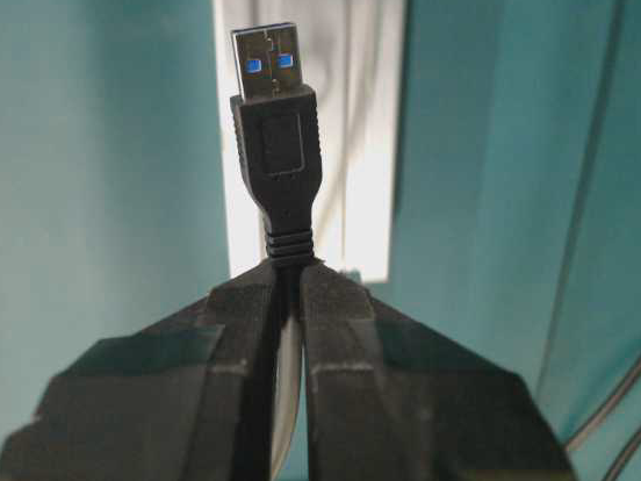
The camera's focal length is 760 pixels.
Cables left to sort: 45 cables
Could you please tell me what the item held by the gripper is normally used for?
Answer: Connecting devices for data or power
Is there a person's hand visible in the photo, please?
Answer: No, there is no person's hand in view.
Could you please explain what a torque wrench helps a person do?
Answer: It helps a person tighten a bolt or nut to a specific torque.
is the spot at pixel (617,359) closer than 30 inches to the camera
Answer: Yes.
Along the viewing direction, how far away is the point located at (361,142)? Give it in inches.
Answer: 10.2
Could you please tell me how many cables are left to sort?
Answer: 45 cables
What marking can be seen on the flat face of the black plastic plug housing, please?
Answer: A rectangular outline
